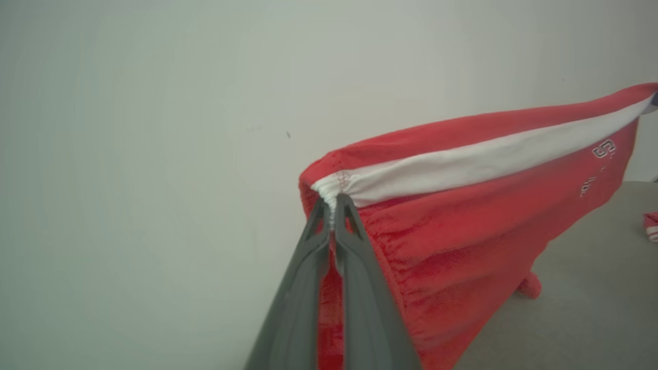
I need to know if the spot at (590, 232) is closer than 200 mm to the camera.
no
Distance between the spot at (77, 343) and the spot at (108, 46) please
379 mm
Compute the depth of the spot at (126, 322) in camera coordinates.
325 mm
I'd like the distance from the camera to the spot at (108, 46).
243 mm
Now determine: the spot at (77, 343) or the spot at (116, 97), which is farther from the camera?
the spot at (77, 343)
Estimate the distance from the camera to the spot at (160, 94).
271 mm
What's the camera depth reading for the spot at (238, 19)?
277 mm
